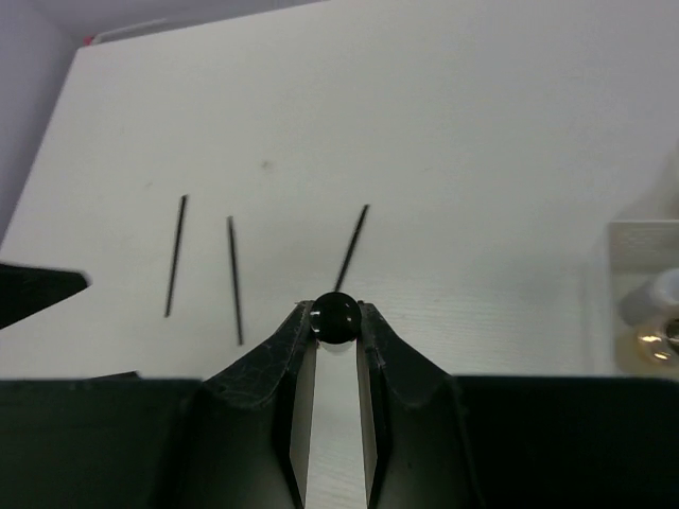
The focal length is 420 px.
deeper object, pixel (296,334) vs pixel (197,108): pixel (197,108)
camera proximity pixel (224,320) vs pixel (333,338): pixel (333,338)
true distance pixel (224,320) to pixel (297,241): 123 millimetres
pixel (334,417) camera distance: 397 millimetres
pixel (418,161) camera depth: 449 millimetres
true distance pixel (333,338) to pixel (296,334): 12 millimetres
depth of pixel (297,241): 473 millimetres
